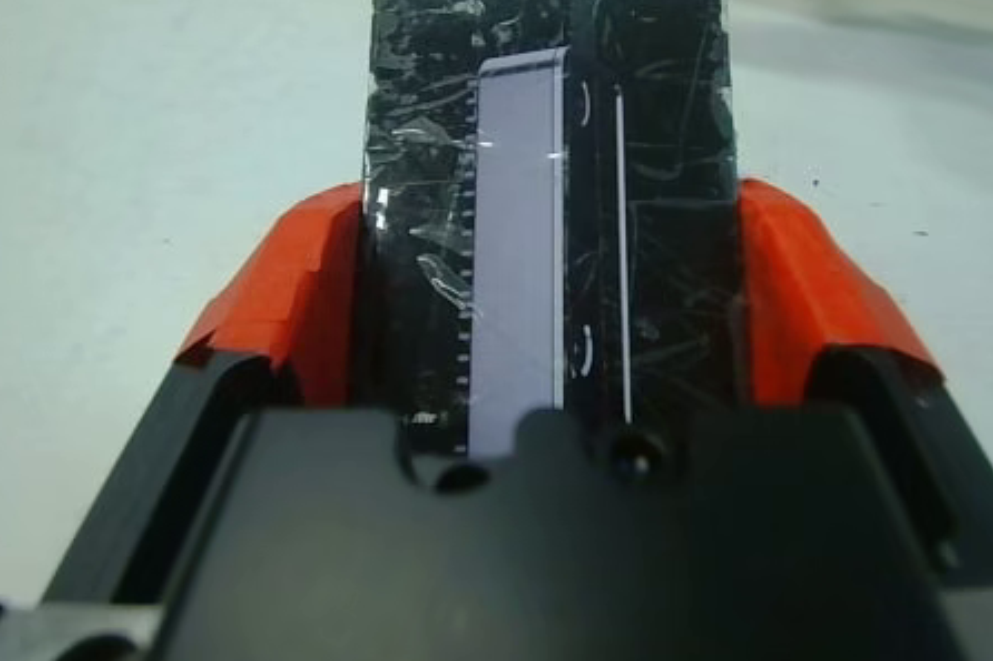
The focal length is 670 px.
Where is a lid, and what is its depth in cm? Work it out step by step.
Pixel: (548, 239)
Edge pixels: (368, 218), (738, 218)
Apparent size = 738 - 368 = 370 px
True size ≈ 6.1 cm
Distance from the camera = focal length * true size / apparent size = 670 * 6.1 / 370 = 11.0 cm
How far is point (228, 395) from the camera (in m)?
0.076
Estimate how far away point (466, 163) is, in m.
0.113
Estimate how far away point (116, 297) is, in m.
0.149
